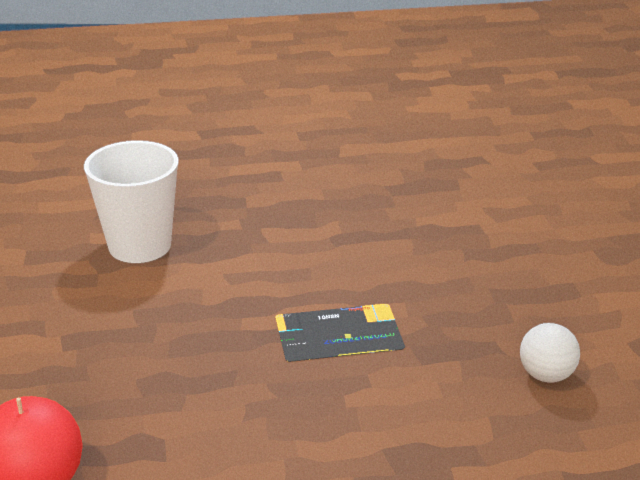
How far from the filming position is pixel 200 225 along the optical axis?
0.865m

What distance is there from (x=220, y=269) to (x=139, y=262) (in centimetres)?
6.5

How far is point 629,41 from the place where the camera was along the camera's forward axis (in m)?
1.210

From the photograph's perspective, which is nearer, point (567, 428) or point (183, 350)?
point (567, 428)

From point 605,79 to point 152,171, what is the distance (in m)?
0.543

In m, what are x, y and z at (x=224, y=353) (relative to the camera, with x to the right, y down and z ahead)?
(-0.067, 0.080, 0.725)

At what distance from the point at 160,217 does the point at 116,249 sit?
0.154ft

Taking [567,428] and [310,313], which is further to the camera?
[310,313]

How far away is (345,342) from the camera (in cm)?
73.5

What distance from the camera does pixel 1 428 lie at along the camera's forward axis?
582 mm

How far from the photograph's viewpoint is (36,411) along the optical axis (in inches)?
23.31

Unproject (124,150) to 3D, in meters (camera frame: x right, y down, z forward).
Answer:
(-0.156, -0.072, 0.825)

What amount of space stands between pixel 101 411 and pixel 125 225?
0.171 m

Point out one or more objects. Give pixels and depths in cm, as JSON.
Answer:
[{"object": "card", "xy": [338, 332], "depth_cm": 74.5}, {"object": "cup", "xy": [136, 205], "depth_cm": 78.0}]

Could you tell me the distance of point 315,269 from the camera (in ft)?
2.665

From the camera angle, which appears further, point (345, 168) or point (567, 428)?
point (345, 168)

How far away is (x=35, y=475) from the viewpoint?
1.900ft

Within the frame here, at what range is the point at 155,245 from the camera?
0.813 metres
